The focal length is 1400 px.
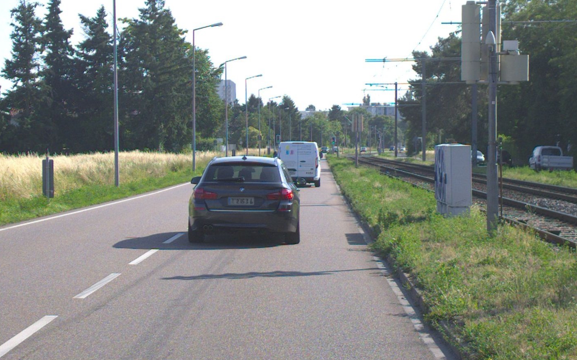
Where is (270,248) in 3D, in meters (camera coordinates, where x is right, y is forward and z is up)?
(-0.29, 22.66, -1.11)

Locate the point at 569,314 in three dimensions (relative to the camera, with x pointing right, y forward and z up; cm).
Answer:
(224, 1126, -106)

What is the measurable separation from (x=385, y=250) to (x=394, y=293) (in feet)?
20.9

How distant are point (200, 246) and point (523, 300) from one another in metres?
11.4

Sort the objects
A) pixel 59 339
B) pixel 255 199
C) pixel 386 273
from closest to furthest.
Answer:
1. pixel 59 339
2. pixel 386 273
3. pixel 255 199

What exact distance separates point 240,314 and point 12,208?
68.8 feet

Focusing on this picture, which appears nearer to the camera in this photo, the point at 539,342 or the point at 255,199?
the point at 539,342

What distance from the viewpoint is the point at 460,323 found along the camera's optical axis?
12.0 meters

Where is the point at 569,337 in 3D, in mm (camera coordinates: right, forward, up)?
(1931, 9700, -1077)

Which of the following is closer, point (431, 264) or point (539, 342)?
point (539, 342)

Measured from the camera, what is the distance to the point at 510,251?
17.8 m

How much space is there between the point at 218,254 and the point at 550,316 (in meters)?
10.9

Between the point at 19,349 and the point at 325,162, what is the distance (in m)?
49.0

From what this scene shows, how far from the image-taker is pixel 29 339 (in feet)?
37.8

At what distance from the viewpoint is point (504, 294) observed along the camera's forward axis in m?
12.8

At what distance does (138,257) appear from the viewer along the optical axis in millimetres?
20752

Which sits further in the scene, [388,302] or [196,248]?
[196,248]

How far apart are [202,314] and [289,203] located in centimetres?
855

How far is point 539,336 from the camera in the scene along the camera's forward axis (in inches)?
397

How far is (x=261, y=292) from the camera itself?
51.3ft

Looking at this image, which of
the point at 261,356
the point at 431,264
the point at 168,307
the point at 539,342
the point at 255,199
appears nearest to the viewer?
the point at 539,342

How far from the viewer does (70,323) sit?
12.7m

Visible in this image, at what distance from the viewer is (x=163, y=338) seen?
38.9ft
